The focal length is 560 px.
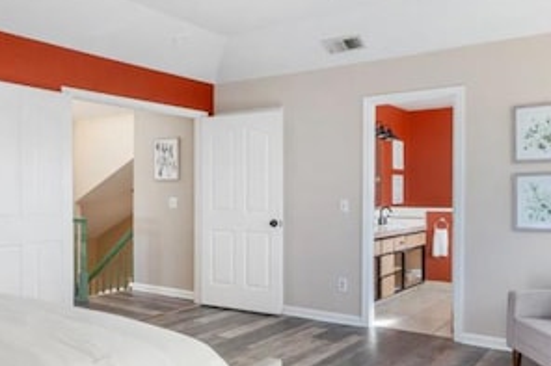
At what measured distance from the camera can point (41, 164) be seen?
165 inches

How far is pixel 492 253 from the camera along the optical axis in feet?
16.4

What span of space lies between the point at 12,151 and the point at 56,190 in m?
0.51

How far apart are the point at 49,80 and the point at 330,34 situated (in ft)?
8.46

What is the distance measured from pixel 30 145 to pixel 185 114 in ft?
6.84

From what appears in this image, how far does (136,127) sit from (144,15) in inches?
86.7

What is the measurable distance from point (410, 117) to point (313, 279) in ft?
13.9

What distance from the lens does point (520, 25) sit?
4892 millimetres

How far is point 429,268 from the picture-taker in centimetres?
849

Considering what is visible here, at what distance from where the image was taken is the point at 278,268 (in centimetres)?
573

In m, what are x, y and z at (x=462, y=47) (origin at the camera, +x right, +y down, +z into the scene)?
(1.51, -1.13, 5.15)

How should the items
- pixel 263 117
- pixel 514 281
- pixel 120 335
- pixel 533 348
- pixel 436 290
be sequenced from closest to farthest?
pixel 120 335
pixel 533 348
pixel 514 281
pixel 263 117
pixel 436 290

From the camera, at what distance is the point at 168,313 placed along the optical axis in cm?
564

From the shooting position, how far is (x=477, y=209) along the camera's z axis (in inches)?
200

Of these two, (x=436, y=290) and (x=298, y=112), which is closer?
(x=298, y=112)

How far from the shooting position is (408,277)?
7891 millimetres

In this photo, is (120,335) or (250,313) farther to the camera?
(250,313)

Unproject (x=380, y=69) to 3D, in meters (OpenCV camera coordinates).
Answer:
(0.91, -1.03, 5.48)

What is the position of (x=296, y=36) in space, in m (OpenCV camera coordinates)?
(0.16, -1.39, 5.52)

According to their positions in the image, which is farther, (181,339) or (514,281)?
(514,281)

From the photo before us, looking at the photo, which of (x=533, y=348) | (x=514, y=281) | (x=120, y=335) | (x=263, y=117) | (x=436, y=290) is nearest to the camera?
(x=120, y=335)

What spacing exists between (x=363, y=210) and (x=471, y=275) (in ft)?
3.43

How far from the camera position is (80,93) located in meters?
4.68
